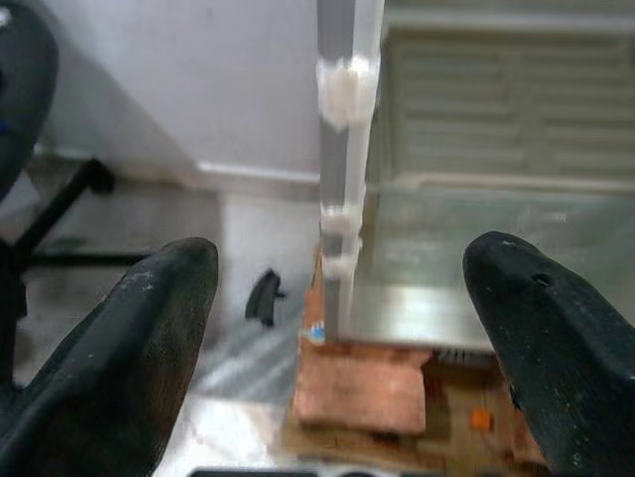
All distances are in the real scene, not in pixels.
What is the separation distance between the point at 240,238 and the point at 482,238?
2.737ft

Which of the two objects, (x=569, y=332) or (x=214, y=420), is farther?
(x=214, y=420)

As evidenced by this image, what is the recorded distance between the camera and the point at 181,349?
7.6 centimetres

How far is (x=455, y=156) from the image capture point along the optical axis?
0.40 metres

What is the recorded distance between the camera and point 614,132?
40.9 cm

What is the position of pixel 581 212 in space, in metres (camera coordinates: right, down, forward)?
(0.271, -0.027, 0.418)

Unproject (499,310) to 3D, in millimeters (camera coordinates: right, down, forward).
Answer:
(37, 15, 84)

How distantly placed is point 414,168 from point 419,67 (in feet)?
0.52

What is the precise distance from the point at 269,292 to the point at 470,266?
2.472 ft

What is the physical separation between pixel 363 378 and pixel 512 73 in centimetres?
46.1

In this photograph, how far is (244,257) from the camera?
2.873 feet

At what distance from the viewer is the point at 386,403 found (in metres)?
0.60

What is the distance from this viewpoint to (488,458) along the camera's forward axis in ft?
2.12

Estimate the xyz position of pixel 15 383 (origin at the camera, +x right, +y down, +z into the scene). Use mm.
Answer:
(-563, 266, 742)

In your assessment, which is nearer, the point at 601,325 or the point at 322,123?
the point at 601,325

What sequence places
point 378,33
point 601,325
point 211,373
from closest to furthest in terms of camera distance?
1. point 601,325
2. point 378,33
3. point 211,373

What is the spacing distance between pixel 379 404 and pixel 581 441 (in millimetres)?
584

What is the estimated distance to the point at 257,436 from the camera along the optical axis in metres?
0.69

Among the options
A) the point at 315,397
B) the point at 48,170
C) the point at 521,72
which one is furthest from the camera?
the point at 48,170

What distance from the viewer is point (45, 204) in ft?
2.88

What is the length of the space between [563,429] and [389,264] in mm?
482

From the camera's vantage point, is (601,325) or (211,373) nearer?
(601,325)

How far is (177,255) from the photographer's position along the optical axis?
8.0cm
